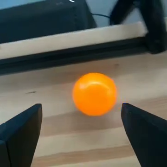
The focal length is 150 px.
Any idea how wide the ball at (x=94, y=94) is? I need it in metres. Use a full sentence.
Side to side, the width of the ball at (x=94, y=94) is about 0.050 m.

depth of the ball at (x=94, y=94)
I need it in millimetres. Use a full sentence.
The depth of the ball at (x=94, y=94) is 165 mm.

